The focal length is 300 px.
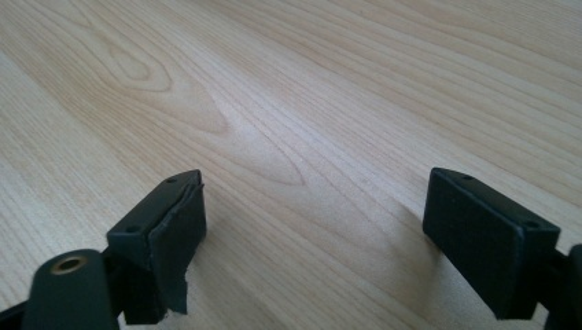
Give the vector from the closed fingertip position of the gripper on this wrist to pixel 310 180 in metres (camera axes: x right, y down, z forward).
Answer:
(-0.001, -0.003, 0.000)

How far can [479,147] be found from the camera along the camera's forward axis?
0.396 ft

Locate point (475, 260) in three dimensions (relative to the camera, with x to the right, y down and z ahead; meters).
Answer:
(0.045, 0.023, 0.071)

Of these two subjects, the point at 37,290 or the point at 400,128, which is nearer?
the point at 37,290

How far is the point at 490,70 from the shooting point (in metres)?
0.142

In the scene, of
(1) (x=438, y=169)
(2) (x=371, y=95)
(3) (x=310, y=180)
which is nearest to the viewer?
(1) (x=438, y=169)

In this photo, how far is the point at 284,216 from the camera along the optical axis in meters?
0.106

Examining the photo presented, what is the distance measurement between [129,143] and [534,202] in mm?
158

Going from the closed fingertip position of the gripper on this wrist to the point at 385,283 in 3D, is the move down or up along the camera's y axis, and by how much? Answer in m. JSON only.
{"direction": "down", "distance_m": 0.029}

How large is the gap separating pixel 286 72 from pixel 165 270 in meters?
0.105

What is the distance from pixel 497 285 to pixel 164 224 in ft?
0.241

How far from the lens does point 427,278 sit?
0.314 ft

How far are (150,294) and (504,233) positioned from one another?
0.246 ft

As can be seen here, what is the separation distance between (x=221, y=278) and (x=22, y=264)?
66mm

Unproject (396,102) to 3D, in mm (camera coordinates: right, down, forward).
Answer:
(47, -28, 132)

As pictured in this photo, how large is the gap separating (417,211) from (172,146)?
98 millimetres

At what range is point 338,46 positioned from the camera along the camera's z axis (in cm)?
14.9

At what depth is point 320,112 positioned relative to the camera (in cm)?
12.9

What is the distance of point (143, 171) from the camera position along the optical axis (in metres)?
0.115

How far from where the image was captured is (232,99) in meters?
0.132

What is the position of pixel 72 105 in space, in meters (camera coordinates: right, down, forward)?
(-0.096, -0.027, 0.130)

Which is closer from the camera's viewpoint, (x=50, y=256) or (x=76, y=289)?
(x=76, y=289)

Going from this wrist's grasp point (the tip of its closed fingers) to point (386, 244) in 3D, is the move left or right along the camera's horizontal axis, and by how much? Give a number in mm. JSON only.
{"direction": "right", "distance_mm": 24}

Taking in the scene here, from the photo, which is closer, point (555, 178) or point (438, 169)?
point (438, 169)

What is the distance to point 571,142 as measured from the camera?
122mm

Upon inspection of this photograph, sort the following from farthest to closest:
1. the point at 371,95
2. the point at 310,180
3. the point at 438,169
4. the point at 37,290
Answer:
the point at 371,95 → the point at 310,180 → the point at 438,169 → the point at 37,290

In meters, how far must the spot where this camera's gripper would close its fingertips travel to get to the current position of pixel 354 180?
0.016
